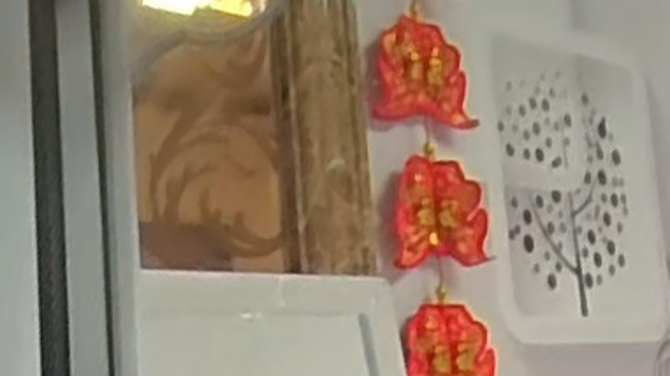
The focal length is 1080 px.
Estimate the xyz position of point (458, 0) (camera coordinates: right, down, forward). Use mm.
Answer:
(121, -183, 1069)

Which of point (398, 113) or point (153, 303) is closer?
point (153, 303)

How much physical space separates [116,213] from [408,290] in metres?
0.535

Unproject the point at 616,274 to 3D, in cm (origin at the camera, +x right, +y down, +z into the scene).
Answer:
(32.1, 9.9, 122.6)

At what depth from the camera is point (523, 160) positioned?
1.170 metres

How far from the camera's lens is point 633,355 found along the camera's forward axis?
1230 millimetres

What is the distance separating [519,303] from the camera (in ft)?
3.689

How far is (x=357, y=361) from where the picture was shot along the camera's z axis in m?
0.927

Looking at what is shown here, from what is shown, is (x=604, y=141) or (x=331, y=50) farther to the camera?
(x=604, y=141)

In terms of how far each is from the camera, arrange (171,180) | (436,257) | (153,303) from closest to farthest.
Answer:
1. (153,303)
2. (171,180)
3. (436,257)

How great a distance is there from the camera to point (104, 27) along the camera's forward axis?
19.82 inches

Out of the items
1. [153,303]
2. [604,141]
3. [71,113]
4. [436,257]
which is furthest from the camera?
[604,141]

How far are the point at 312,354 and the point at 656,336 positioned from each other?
0.537 m

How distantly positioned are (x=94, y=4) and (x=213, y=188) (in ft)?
1.554

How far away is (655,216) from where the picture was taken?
1.293m

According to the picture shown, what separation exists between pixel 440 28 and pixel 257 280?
0.349 meters

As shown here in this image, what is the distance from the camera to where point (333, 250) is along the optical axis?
986 mm

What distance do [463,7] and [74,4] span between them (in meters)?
0.651

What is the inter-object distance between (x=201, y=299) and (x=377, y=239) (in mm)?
223

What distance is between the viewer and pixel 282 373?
87.7 cm

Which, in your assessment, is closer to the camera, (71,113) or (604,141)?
(71,113)

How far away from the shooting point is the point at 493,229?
1102 millimetres

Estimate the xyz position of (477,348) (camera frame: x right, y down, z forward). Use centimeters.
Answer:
(14.1, 15.9, 106.0)
